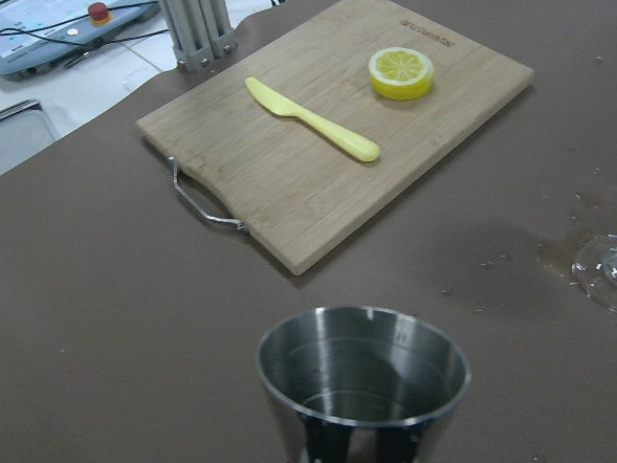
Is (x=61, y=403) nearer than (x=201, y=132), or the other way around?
(x=61, y=403)

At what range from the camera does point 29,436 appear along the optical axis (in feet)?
1.089

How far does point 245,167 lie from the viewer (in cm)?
48.5

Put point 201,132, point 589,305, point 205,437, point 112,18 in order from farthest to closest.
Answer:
point 112,18 → point 201,132 → point 589,305 → point 205,437

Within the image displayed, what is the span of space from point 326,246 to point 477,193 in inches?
6.39

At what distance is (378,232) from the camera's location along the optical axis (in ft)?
1.442

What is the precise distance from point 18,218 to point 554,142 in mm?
544

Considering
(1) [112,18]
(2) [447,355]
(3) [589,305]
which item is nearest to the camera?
(2) [447,355]

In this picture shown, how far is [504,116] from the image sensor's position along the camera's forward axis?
53.9cm

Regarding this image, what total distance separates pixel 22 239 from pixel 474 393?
1.330ft

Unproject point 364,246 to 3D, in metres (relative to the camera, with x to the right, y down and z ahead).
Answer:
(0.049, 0.013, 0.430)

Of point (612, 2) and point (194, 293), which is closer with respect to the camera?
point (194, 293)

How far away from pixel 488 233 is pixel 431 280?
0.079m

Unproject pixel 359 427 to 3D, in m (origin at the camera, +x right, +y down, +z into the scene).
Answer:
(0.014, 0.055, 0.137)

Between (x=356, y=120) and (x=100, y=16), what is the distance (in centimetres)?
57.9

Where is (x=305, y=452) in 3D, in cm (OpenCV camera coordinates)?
(-0.1, 6.9, 15.2)

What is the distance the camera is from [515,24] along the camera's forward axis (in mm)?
676

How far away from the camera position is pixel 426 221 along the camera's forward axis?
449mm

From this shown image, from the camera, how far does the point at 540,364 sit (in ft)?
1.187

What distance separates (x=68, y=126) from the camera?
705 mm

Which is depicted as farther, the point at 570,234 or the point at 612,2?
the point at 612,2

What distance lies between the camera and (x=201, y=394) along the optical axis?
0.350 metres

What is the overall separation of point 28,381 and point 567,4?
0.819 metres
